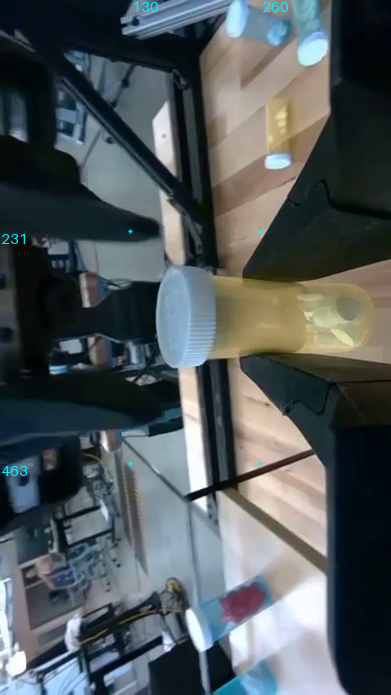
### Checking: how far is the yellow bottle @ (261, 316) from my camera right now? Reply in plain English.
I'd estimate 10 centimetres.

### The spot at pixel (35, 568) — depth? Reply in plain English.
Somewhere near 451 centimetres.

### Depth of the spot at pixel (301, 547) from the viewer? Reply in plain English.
About 24 centimetres.

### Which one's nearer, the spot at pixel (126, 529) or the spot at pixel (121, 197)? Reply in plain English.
The spot at pixel (121, 197) is closest.

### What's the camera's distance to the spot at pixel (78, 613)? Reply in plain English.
That's 451 centimetres.

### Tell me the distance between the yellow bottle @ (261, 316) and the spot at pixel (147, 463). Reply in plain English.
approx 365 centimetres

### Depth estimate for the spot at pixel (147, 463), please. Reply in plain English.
351 centimetres.

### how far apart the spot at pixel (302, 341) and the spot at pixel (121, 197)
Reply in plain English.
About 348 centimetres, straight-line.

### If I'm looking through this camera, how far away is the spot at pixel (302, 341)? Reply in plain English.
10 centimetres or so.

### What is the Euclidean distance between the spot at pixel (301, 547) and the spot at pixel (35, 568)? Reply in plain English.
That's roughly 554 centimetres.

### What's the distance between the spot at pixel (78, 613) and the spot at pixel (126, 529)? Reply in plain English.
I get 117 centimetres.

